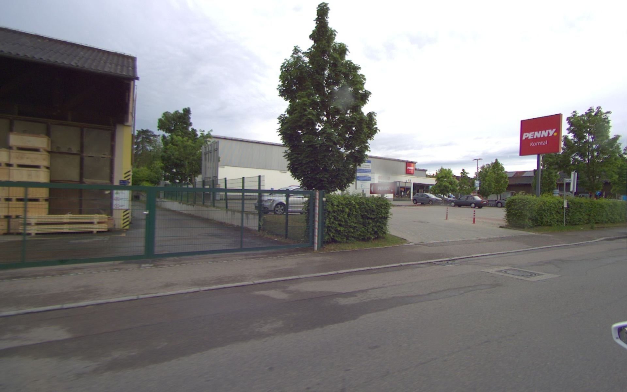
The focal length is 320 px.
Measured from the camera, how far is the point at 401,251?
9.41 m

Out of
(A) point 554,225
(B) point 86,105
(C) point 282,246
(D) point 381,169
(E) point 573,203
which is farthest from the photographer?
(D) point 381,169

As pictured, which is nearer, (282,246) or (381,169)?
(282,246)

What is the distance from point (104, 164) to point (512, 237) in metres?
17.2

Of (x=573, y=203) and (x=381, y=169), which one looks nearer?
(x=573, y=203)

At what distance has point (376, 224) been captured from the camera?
38.4ft

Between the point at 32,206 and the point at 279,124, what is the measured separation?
31.3ft

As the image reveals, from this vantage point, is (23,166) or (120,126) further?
(120,126)

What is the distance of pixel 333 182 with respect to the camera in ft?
45.2

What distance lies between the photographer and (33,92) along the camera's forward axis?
12.5m

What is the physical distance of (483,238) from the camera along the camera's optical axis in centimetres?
1254

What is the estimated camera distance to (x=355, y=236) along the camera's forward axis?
1118cm

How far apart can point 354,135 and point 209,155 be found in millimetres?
13721

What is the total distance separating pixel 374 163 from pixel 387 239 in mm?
47183

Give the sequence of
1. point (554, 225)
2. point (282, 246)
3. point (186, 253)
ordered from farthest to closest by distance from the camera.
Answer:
point (554, 225) → point (282, 246) → point (186, 253)

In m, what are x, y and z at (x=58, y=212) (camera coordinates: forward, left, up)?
(11.87, 9.48, -0.49)

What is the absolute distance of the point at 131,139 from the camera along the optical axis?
49.0ft

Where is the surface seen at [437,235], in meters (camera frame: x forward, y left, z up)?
(12.87, -4.85, -1.40)

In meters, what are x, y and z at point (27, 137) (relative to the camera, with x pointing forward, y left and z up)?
(11.64, 10.44, 2.11)

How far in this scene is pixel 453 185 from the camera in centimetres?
4005

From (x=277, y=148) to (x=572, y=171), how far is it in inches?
1389

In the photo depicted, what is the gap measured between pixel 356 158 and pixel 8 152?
41.4 feet

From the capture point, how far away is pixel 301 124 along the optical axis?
1244 centimetres
